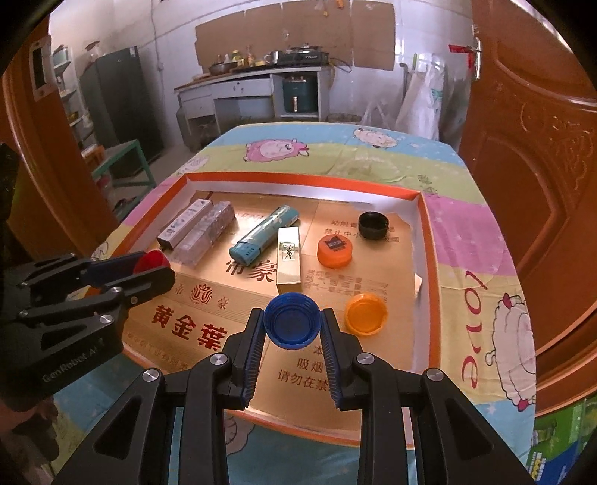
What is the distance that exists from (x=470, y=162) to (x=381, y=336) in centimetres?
86.8

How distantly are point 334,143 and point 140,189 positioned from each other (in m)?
1.795

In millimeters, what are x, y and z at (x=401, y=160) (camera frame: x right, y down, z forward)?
(176, -155, 328)

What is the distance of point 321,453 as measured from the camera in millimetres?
102

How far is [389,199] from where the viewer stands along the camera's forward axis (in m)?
0.224

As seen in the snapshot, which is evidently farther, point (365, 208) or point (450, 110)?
point (450, 110)

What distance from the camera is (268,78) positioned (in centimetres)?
119.7

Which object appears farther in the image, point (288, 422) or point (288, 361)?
point (288, 361)

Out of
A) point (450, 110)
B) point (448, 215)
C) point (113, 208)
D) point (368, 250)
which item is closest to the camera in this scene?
point (368, 250)

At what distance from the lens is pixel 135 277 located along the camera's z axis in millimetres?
115

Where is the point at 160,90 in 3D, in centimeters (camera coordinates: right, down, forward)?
(-151.9, -187.4, 177.0)

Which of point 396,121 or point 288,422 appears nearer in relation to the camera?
point 288,422

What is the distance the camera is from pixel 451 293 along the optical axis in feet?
0.552

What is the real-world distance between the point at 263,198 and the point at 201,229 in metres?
0.089

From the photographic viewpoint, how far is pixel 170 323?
0.551ft

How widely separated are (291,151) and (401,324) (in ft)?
1.051

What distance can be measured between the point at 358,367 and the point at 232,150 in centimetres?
42.9

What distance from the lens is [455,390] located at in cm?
5.2

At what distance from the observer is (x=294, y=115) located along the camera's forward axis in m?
1.438

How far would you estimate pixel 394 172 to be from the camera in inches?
11.88

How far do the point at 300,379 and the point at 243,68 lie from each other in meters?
1.745

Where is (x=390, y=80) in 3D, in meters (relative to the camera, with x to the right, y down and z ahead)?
(0.759, -1.386, 1.320)

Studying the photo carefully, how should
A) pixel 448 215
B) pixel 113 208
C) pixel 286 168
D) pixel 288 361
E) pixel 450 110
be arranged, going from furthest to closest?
1. pixel 113 208
2. pixel 450 110
3. pixel 286 168
4. pixel 448 215
5. pixel 288 361
